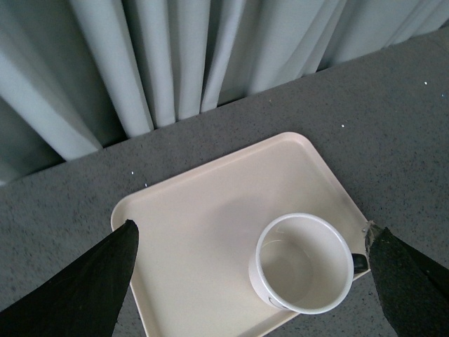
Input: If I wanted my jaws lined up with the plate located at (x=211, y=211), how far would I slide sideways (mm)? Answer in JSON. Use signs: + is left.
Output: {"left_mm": 25}
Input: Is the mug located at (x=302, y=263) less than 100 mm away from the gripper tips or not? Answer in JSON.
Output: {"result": false}
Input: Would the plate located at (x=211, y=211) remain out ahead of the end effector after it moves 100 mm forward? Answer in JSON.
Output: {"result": true}
